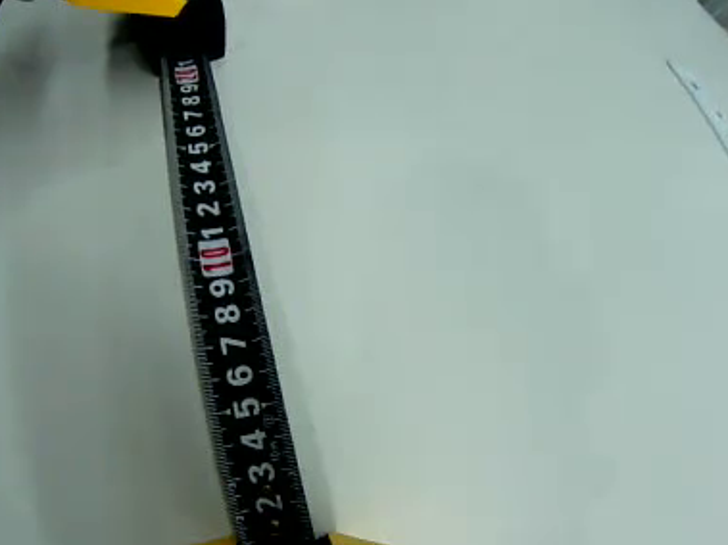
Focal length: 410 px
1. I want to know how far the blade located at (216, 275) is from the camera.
12.2 centimeters
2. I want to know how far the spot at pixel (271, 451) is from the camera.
10.5 centimeters
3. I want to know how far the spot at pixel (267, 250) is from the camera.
14.4 centimeters
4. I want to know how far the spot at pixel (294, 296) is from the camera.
13.9 centimeters
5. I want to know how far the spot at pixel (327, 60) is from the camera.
18.3 centimeters
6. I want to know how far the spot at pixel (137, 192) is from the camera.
14.6 centimeters
